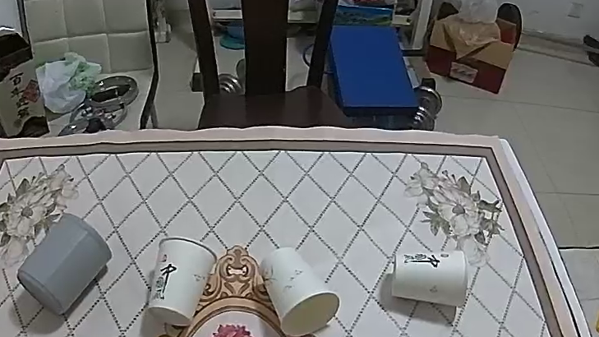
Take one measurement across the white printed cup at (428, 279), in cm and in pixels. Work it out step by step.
Actual size ≈ 8.9 cm
Opposite edges: (393, 279), (467, 279)
Apparent size = 467 - 393 = 74 px
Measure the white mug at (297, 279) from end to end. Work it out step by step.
Actual size ≈ 10.3 cm
Opposite edges: (285, 247), (316, 330)
Apparent size = √((316 - 285)² + (330 - 247)²) = 89 px
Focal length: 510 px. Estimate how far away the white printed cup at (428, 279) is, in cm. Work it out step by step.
Distance from the camera = focal length · actual size / apparent size = 510 · 8.9 / 74 = 61.3 cm
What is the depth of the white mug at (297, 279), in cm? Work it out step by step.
Distance from the camera = focal length · actual size / apparent size = 510 · 10.3 / 89 = 59.0 cm
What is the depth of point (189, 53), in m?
2.240
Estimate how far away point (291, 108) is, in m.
1.414
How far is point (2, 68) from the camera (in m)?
1.026
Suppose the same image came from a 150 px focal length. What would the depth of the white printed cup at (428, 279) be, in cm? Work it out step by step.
Distance from the camera = focal length · actual size / apparent size = 150 · 8.9 / 74 = 18.0 cm
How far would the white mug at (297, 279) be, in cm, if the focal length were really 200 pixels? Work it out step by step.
Distance from the camera = focal length · actual size / apparent size = 200 · 10.3 / 89 = 23.1 cm
